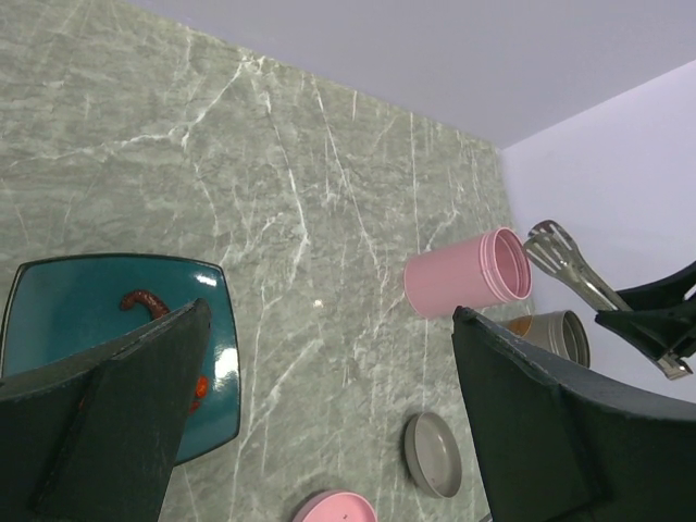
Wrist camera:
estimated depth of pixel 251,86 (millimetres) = 551
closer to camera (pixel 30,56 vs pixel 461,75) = pixel 30,56
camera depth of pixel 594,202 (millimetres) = 924
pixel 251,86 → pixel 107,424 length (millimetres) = 538
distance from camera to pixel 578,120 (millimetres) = 944
